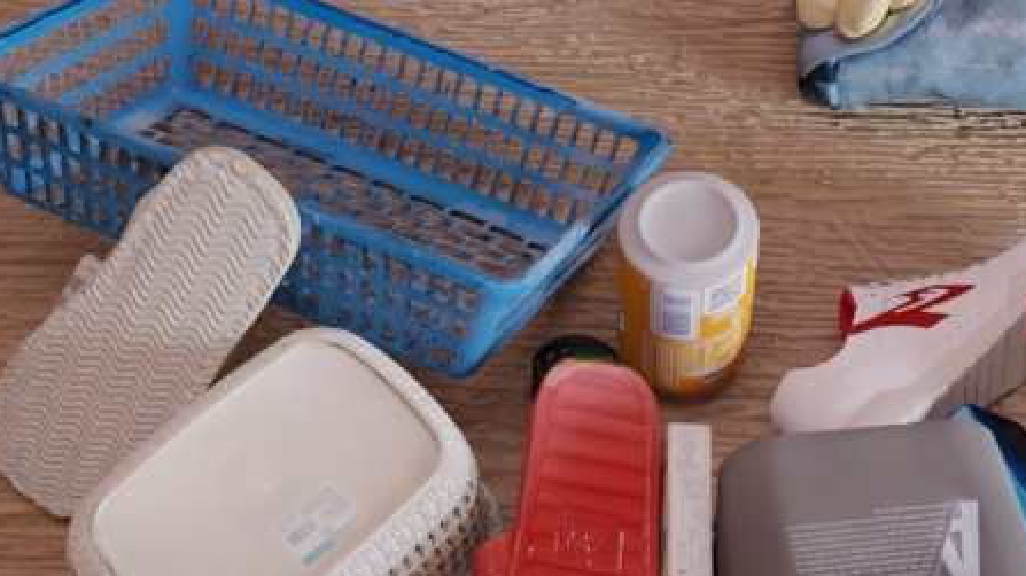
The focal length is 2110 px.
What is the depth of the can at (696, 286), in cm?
122.8
